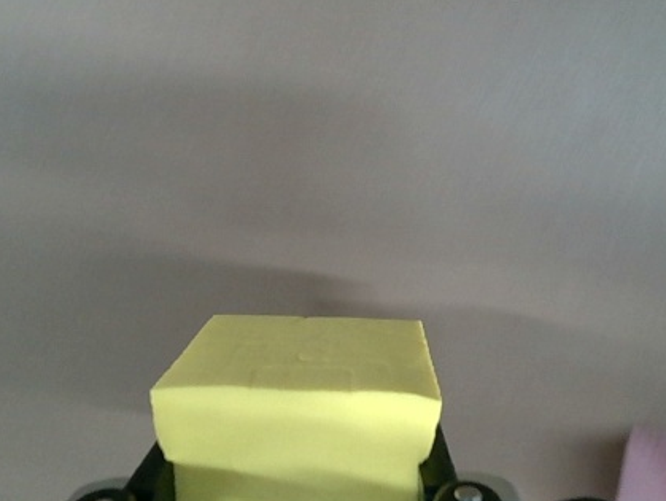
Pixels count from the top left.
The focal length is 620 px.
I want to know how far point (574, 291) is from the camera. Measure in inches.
9.0 in
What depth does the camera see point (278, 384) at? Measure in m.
0.138 m
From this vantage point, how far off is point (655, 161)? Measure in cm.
21.6 cm
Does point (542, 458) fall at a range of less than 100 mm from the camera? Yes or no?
no
